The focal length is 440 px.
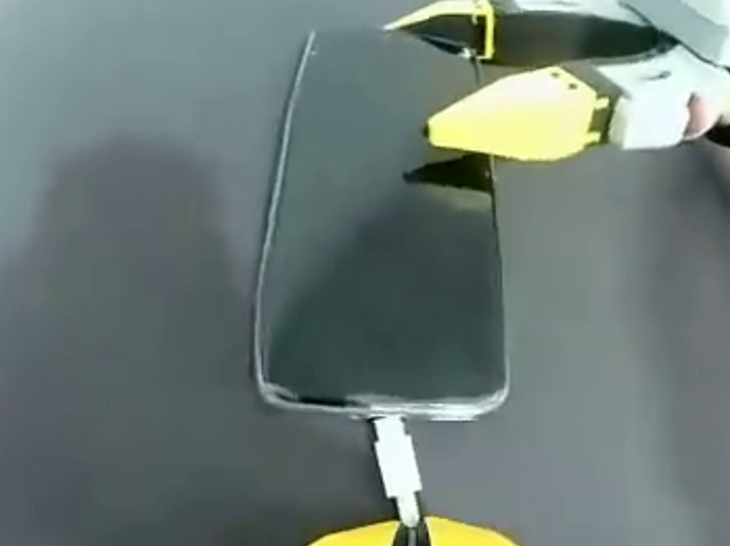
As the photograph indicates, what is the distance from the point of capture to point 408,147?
0.16m

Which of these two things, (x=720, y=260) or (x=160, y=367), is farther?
(x=720, y=260)

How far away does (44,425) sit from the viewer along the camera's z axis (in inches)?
4.29

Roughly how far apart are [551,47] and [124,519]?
25.9 cm

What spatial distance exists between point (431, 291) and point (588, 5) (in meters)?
0.17

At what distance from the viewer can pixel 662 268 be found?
172 mm

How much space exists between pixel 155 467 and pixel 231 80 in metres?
0.15

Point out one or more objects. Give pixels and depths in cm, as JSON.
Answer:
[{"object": "phone", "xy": [381, 239], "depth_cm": 14.7}]

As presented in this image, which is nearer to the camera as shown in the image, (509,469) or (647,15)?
(509,469)

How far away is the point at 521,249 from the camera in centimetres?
16.1

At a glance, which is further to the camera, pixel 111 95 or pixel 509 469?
pixel 111 95

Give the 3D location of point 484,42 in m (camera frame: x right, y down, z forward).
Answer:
(0.054, -0.113, 0.189)

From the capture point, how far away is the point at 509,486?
0.12 metres

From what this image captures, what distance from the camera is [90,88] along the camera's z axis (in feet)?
0.54

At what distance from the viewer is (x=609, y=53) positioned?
0.578ft

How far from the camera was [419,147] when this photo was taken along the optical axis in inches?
6.46

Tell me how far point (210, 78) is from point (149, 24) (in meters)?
0.07

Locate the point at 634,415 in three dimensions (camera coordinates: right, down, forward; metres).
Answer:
(0.103, 0.052, 0.140)
